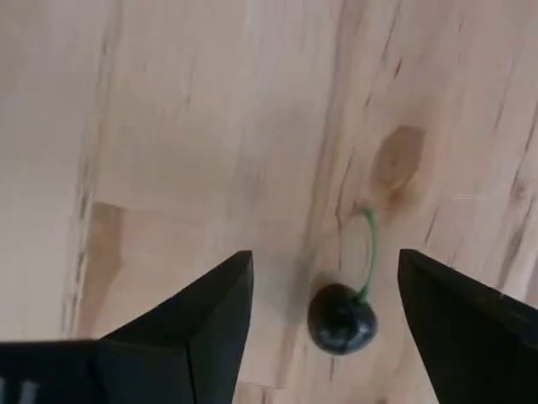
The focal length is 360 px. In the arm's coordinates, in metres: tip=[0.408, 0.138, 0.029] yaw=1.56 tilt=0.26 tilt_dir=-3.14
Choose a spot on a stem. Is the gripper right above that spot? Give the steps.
Stem: at (368, 212)
Where the gripper would land: (325, 241)
Error right in the picture ≈ 0.016 m
Error up in the picture ≈ 0.011 m
Picture right, in the arm's axes = (cos(yaw), sin(yaw)) = (cos(1.56), sin(1.56)) = (0.011, 1.000)
Picture up, in the arm's axes = (-sin(yaw), cos(yaw)) = (-1.000, 0.011)
Move = error right · picture right + error up · picture up = 0.016 · (0.011, 1.000) + 0.011 · (-1.000, 0.011) = (-0.011, 0.016) m
Goal = tip + move = (0.408, 0.138) + (-0.011, 0.016) = (0.397, 0.154) m
Distance to move = √((-0.011)² + 0.016²) = 0.019 m
Lined up (within 0.02 m)? 0.019 < 0.02, so yes
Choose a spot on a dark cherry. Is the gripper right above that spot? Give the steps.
Dark cherry: at (342, 318)
Where the gripper would land: (325, 241)
Error right in the picture ≈ 0.006 m
Error up in the picture ≈ -0.029 m
Picture right, in the arm's axes = (cos(yaw), sin(yaw)) = (cos(1.56), sin(1.56)) = (0.011, 1.000)
Picture up, in the arm's axes = (-sin(yaw), cos(yaw)) = (-1.000, 0.011)
Move = error right · picture right + error up · picture up = 0.006 · (0.011, 1.000) + (-0.029) · (-1.000, 0.011) = (0.029, 0.006) m
Goal = tip + move = (0.408, 0.138) + (0.029, 0.006) = (0.437, 0.144) m
Distance to move = √(0.029² + 0.006²) = 0.030 m
Lined up (within 0.02 m)? 0.030 ≥ 0.02, so no
